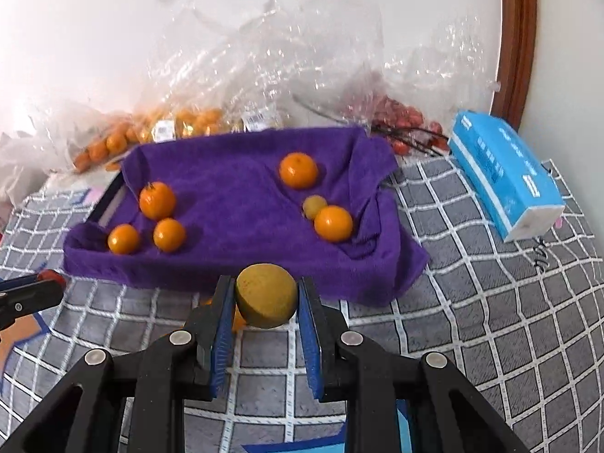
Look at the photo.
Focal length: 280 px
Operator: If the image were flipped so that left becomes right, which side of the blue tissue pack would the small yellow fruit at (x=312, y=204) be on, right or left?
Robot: right
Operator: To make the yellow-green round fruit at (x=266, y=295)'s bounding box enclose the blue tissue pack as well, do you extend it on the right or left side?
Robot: right
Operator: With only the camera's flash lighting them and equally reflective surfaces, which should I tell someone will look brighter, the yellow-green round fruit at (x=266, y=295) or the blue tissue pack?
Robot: the yellow-green round fruit
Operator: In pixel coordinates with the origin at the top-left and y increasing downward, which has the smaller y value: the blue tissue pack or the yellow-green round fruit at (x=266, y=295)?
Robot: the blue tissue pack
